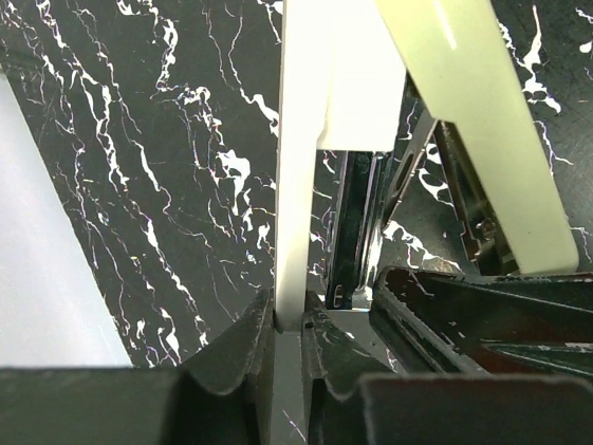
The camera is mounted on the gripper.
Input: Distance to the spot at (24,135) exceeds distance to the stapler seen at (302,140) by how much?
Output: 433 mm
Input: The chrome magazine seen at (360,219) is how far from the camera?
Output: 112 mm
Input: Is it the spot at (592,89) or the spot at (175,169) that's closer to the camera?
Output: The spot at (592,89)
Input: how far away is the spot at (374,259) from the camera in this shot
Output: 118 mm
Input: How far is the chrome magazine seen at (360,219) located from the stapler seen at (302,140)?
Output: 29 mm
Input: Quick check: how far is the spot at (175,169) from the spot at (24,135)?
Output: 275 mm
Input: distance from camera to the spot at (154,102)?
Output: 408 mm
